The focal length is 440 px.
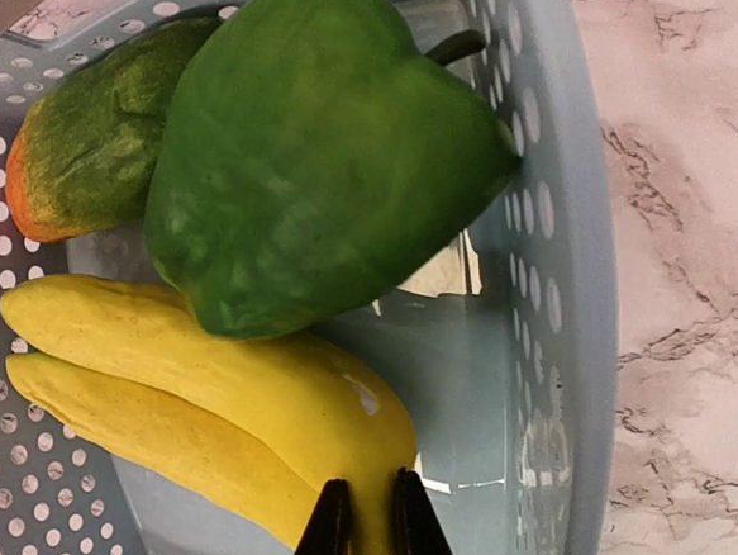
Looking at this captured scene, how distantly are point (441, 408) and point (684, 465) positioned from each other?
3.98 inches

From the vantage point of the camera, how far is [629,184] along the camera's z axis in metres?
0.12

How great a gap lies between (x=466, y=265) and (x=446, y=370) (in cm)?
3.5

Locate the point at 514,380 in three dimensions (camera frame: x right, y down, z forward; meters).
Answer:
(0.045, 0.032, 0.129)

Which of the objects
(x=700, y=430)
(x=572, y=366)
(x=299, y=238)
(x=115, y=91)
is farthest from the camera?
(x=700, y=430)

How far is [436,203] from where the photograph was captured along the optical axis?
7.3 cm

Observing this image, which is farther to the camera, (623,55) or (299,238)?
(623,55)

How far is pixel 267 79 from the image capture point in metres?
0.07

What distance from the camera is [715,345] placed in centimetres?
11.9

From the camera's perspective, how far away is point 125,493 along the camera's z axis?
7.43 inches

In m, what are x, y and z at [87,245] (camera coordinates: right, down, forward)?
(-0.130, -0.015, 0.173)

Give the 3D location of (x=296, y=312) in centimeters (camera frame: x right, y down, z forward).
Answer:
(-1.5, 0.7, 9.0)

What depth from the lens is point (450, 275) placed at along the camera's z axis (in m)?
0.14

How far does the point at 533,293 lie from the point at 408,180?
3.5 centimetres

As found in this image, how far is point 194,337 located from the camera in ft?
0.39

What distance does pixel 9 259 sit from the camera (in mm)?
143

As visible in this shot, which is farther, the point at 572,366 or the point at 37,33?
the point at 37,33

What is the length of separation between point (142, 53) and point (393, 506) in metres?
0.13

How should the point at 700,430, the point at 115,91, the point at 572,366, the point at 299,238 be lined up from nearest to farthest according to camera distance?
1. the point at 572,366
2. the point at 299,238
3. the point at 115,91
4. the point at 700,430

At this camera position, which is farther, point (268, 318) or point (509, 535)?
point (509, 535)

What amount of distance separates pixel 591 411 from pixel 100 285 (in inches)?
5.60

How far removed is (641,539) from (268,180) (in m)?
0.19

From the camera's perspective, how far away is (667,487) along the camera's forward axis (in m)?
0.13
